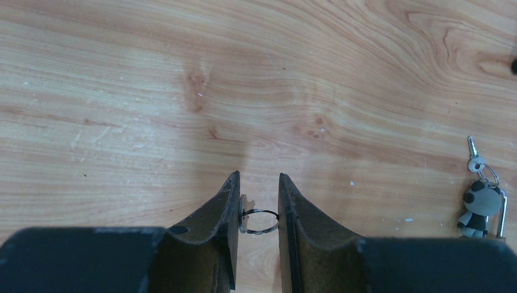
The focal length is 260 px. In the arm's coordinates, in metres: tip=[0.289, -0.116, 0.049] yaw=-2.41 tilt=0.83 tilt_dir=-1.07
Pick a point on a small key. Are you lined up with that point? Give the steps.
Small key: at (476, 164)
Spot straight below the gripper: (247, 168)
Gap right in the picture: about 0.215 m
Gap up in the picture: about -0.003 m
Picture right, in the arm's axes = (cos(yaw), sin(yaw)) = (cos(-2.41), sin(-2.41)) = (-0.744, -0.668)
Picture up, in the arm's axes = (-sin(yaw), cos(yaw)) = (0.668, -0.744)
Move = gap right * picture right + gap up * picture up = 0.215 * (-0.744, -0.668) + (-0.003) * (0.668, -0.744) = (-0.162, -0.141) m
Target = tip + move = (0.289, -0.116) + (-0.162, -0.141) = (0.127, -0.257) m
Length of the move = sqrt((-0.162)^2 + (-0.141)^2) = 0.215 m
Lined up (within 0.02 m)? 0.215 >= 0.02, so no
